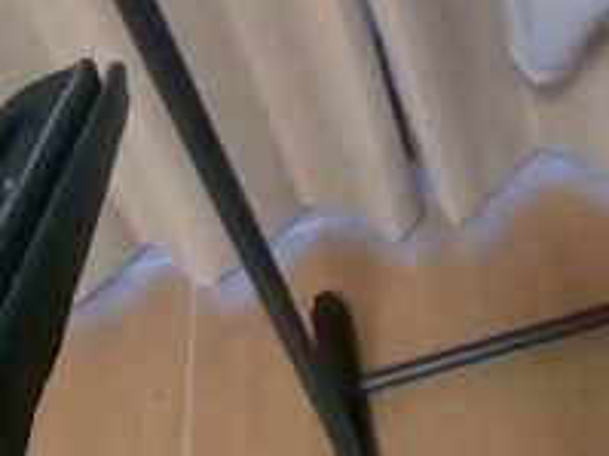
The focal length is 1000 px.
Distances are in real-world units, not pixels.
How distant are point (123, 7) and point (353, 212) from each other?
0.57 metres

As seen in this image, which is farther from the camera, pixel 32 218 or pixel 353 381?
pixel 353 381

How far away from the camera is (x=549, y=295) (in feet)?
3.24

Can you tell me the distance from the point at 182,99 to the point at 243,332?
51.9cm

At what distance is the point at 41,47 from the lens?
0.92 meters

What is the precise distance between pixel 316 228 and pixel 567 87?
32.3 cm

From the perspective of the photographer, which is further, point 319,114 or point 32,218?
point 319,114

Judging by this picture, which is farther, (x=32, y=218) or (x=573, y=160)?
(x=573, y=160)

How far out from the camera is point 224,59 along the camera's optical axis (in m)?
0.94

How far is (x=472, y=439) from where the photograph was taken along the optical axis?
3.018 ft

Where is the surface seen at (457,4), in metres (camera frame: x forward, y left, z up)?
(0.875, -0.137, 0.201)

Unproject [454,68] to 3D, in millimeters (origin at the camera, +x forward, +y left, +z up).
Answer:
(918, -140, 149)

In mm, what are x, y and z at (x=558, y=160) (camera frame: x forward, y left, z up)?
(1051, -272, 73)

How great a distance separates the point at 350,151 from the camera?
3.284 feet

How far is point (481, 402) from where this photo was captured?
3.076 feet

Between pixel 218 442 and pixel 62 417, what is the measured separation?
18.8 cm

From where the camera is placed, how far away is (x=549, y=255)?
101.5 centimetres

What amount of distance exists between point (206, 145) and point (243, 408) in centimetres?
46.0

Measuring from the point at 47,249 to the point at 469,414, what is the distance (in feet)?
2.76

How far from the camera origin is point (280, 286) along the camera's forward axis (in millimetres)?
722

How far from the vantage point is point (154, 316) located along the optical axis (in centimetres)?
112.3
